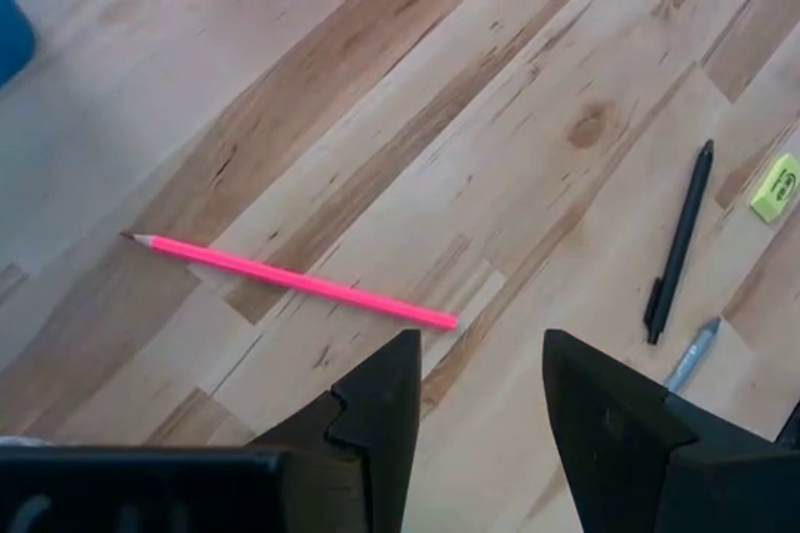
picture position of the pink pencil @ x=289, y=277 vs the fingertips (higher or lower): higher
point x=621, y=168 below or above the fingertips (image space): above
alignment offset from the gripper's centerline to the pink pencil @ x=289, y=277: left: 9 cm, then down: 3 cm
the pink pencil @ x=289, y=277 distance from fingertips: 17 cm
